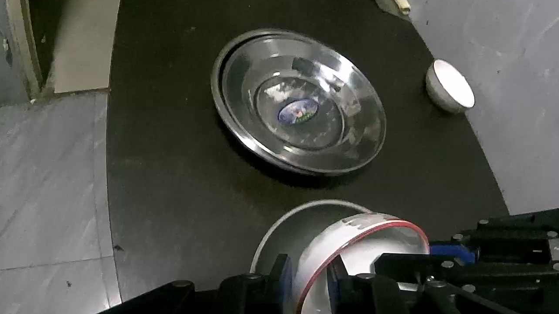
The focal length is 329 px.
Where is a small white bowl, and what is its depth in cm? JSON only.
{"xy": [451, 86], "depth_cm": 42.2}
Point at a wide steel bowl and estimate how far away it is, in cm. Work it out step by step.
Location: (298, 111)
Opposite edges: (216, 61), (381, 147)
Size in pixels = √((381 − 216)² + (147 − 61)²) = 186 px
Actual size ≈ 16.1 cm
Depth = focal length × actual size ÷ size in pixels = 329 × 16.1 ÷ 186 = 28.5 cm
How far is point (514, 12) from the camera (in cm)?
36.3
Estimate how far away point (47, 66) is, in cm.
85.8
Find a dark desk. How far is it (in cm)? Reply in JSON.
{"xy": [167, 145], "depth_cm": 23.1}
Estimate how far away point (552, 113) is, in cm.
34.6
